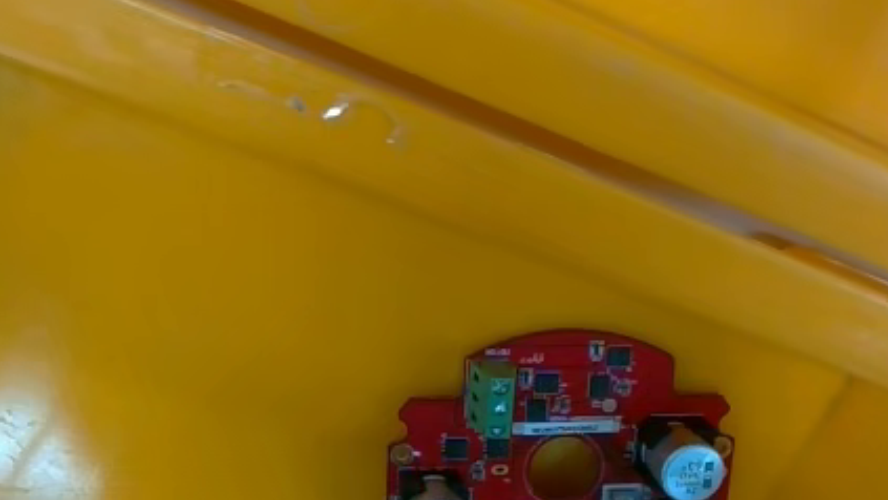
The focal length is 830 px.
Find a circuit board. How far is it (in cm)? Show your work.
Pixel: (551, 492)
Edges: (389, 483), (727, 499)
Size in pixels = sqrt((727 - 389)^2 + (499 - 483)^2) = 338 px
Actual size ≈ 9.1 cm
Distance = focal length * actual size / size in pixels = 830 * 9.1 / 338 = 22.3 cm
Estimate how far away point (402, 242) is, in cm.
19.5
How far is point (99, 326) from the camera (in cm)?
19.9
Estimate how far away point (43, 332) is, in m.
0.198
